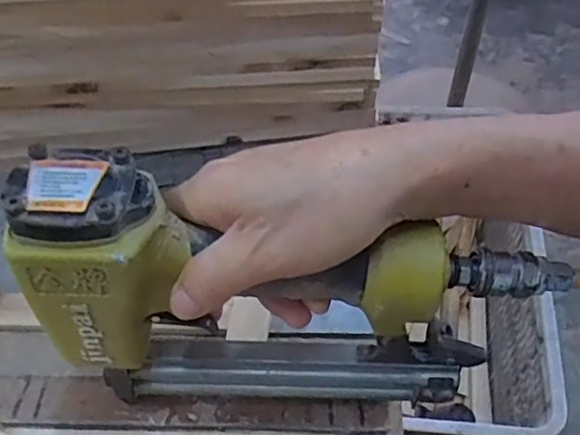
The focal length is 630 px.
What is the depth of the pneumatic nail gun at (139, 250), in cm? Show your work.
Edge pixels: (22, 167), (565, 290)
Physical size ≈ 28.5 cm
Size in the image = √((565 - 22)² + (290 - 167)²) = 557 px
Depth = focal length × physical size / size in the image = 630 × 28.5 / 557 = 32.2 cm
